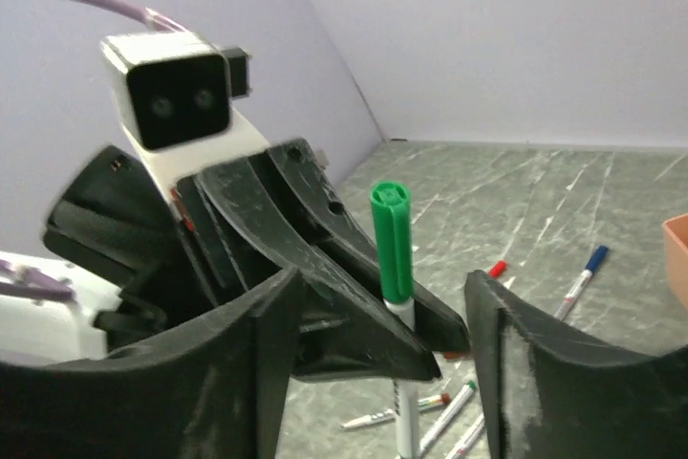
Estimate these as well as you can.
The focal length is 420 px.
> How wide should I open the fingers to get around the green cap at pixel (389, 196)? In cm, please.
Around 1 centimeter across.
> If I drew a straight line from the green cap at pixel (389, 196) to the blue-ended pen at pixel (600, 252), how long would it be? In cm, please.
approx 45 centimeters
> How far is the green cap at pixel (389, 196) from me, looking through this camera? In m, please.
Maybe 0.12 meters.
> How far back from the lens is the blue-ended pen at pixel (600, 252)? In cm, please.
It's roughly 50 centimeters from the lens.
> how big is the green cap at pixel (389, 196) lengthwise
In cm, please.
close to 4 centimeters
